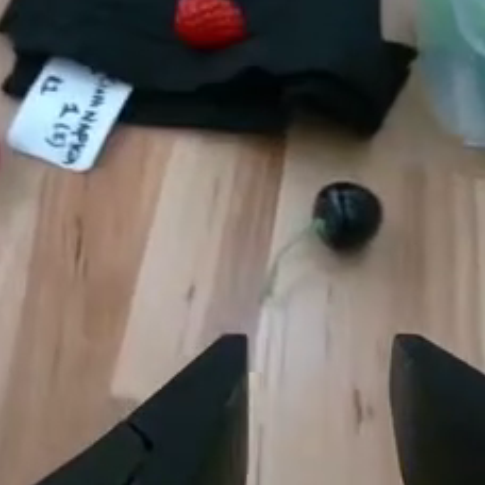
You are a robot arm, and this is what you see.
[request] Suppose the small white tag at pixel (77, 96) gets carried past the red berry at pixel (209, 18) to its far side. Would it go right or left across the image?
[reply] Right.
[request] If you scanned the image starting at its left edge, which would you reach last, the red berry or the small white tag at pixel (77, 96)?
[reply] The red berry.
